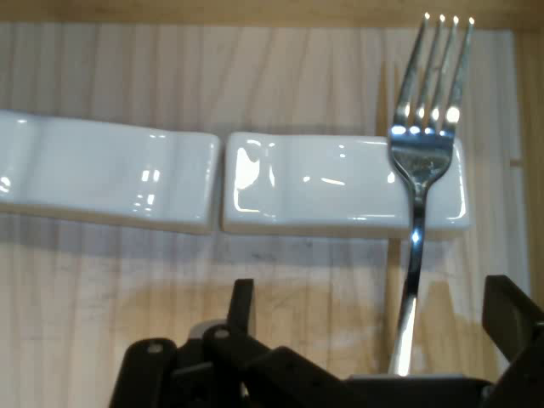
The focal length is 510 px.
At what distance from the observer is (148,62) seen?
0.248 meters

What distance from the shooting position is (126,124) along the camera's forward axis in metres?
0.231

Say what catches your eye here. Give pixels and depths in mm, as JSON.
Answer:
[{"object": "fork", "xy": [423, 186], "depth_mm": 221}]

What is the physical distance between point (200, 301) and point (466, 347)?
120 millimetres

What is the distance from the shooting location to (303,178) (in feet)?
0.723

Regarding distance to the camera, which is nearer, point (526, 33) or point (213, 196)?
point (213, 196)

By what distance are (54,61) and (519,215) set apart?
23.0cm

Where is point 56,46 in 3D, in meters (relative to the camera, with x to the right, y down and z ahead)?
(-0.104, -0.075, 0.249)

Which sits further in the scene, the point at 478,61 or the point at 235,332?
the point at 478,61

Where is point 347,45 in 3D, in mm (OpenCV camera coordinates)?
(36, -77, 250)

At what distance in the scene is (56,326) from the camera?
0.229 m

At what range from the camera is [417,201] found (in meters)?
0.221

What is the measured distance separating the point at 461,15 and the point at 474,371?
0.162 metres

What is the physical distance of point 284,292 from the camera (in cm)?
23.2

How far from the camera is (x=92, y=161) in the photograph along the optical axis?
0.222 m

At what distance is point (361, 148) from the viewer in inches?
8.83

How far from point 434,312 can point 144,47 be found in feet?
0.602
